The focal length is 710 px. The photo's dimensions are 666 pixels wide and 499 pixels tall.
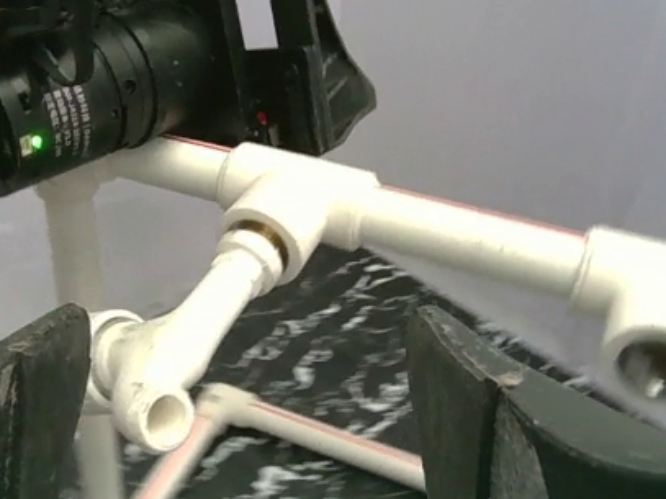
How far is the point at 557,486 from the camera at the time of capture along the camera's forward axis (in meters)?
0.074

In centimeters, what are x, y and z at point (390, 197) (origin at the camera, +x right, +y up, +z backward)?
(2.3, 2.1, -29.1)

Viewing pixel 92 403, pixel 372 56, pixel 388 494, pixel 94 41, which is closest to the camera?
pixel 92 403

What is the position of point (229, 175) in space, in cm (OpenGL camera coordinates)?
(-4.4, 3.1, -29.9)

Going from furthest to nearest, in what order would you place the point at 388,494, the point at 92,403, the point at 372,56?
1. the point at 372,56
2. the point at 388,494
3. the point at 92,403

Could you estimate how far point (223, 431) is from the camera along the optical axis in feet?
2.217

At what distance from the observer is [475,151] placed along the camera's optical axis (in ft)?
2.660

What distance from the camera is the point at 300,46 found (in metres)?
0.305

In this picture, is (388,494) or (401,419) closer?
(388,494)

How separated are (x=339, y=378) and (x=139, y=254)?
0.280 meters

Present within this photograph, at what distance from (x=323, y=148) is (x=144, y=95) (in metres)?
0.085

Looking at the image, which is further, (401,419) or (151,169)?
(401,419)

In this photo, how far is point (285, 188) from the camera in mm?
282

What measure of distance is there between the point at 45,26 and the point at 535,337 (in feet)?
2.294

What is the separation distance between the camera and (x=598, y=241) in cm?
27.0

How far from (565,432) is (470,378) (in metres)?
0.024

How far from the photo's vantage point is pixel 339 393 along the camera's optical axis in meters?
0.735

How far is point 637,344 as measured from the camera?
24.7 cm

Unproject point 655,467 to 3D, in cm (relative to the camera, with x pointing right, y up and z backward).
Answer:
(2.9, -2.0, -6.6)

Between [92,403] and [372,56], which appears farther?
[372,56]

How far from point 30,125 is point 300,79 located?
119 millimetres

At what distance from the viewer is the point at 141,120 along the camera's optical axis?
0.925 ft

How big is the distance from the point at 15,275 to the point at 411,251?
56.2 centimetres
